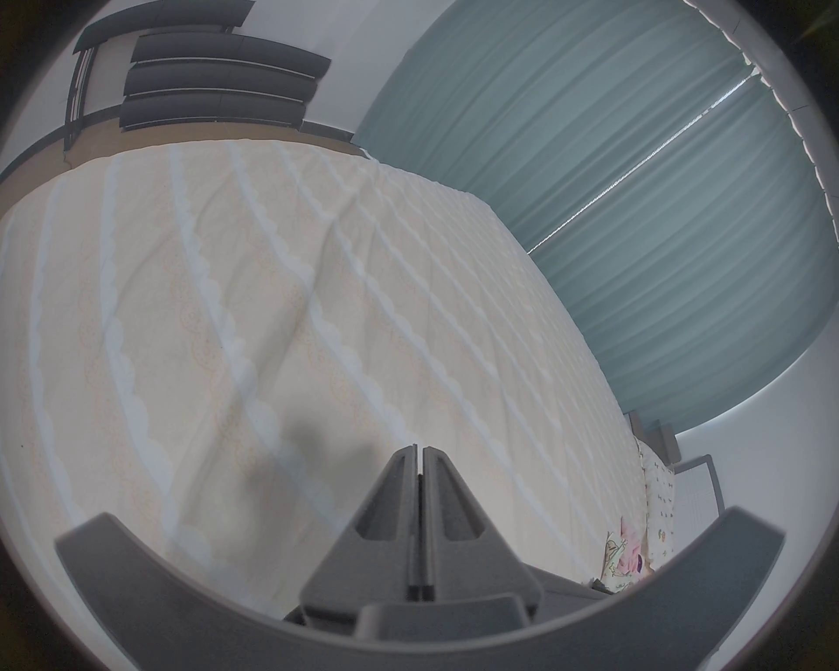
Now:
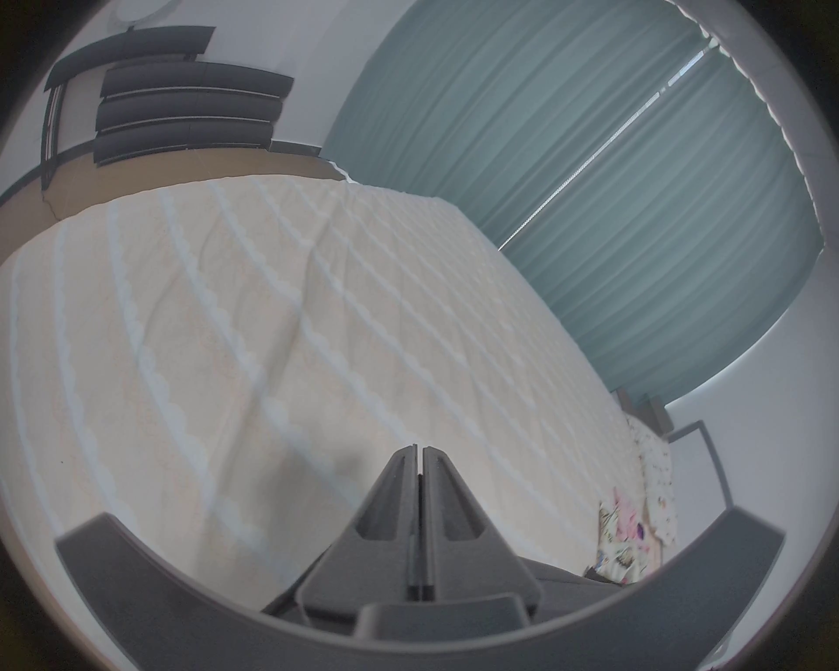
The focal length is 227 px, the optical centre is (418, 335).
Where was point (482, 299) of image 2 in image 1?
[513, 303]
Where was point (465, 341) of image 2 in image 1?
[496, 349]
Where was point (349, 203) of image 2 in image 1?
[379, 182]
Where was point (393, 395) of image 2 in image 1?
[415, 409]
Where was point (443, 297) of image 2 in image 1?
[475, 297]
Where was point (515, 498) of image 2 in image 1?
[533, 533]
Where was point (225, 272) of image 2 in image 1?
[225, 238]
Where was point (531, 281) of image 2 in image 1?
[555, 291]
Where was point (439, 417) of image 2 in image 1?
[464, 439]
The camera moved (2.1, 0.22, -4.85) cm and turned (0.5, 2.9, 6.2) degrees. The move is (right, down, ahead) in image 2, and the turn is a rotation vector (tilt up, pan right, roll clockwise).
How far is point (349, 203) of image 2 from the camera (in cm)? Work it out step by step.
Match in image 1: (379, 182)
Lens distortion: too large to triangulate
Depth by eye ~ 42.3 cm
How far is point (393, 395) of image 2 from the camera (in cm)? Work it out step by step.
Match in image 1: (415, 409)
Lens distortion: small
With the camera's turn undone = (415, 409) rotated by (-0.5, -2.9, -6.2) degrees = (412, 412)
Parallax in x = 412 - 393 = 19 px
Pixels from centre = 412 - 418 = -6 px
Depth = (focal length * move right - pixels from centre * move ahead) / parallax = (227 * 2.1 - (-6) * (-4.85)) / 19 = (476.7 - 29.1) / 19 = 447.6 / 19 = 23.6 cm
